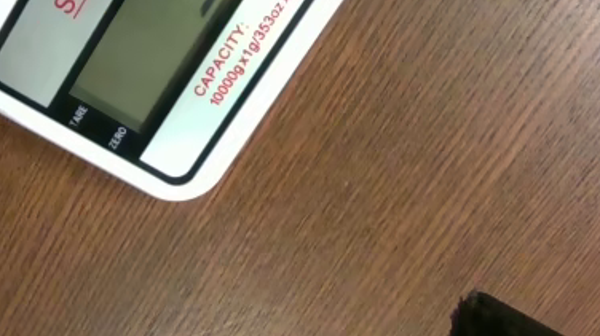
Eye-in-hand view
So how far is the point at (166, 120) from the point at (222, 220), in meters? 0.040
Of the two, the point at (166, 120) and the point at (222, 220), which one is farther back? point at (222, 220)
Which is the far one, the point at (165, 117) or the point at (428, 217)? point at (428, 217)
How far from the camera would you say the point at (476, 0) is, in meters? 0.145
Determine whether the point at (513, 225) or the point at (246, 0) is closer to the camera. point at (246, 0)
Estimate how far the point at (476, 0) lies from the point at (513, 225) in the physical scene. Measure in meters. 0.068
